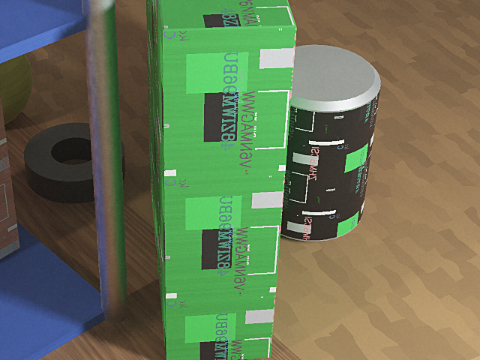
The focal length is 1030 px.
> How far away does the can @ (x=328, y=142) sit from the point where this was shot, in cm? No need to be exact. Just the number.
62
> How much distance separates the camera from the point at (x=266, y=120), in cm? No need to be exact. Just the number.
49
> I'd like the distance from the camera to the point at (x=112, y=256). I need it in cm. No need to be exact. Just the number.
58
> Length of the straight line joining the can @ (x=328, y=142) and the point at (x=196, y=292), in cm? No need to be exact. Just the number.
13
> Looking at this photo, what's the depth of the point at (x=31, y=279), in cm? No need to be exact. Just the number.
63
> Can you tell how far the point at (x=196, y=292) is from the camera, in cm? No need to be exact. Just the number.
55
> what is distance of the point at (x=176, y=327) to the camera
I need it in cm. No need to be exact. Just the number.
57
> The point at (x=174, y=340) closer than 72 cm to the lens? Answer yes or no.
yes
